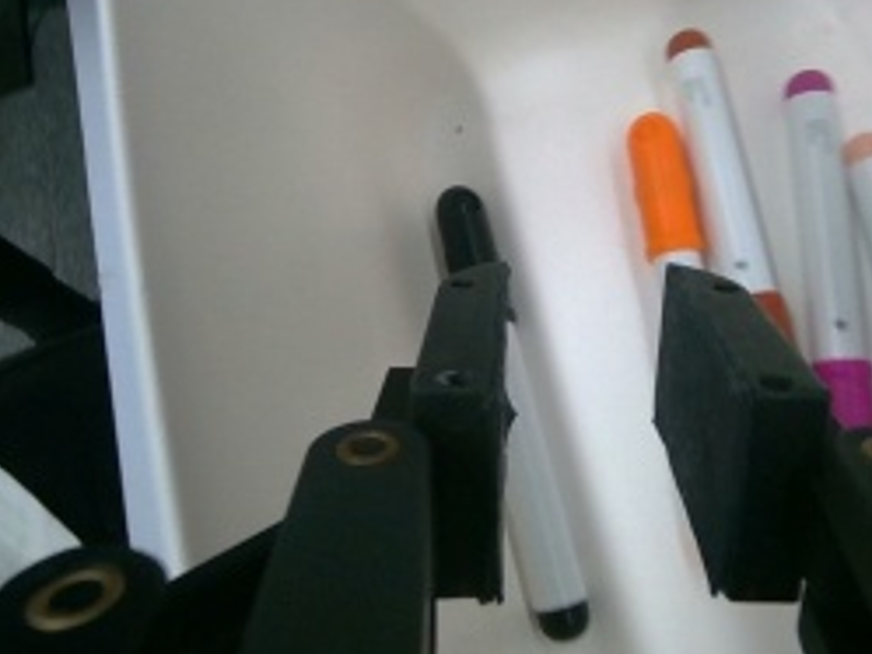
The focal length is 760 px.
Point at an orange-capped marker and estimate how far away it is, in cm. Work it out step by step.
Position in the image: (656, 155)
Endpoints: (639, 196), (694, 186)
Span in pixels = √((694 − 639)² + (196 − 186)²) = 56 px
Physical span ≈ 1.7 cm
Depth = focal length × physical span ÷ span in pixels = 760 × 1.7 ÷ 56 = 23.1 cm
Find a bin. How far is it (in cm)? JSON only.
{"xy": [383, 22], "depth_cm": 21.7}
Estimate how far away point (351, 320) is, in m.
0.17
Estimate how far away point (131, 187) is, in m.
0.10
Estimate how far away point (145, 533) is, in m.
0.24
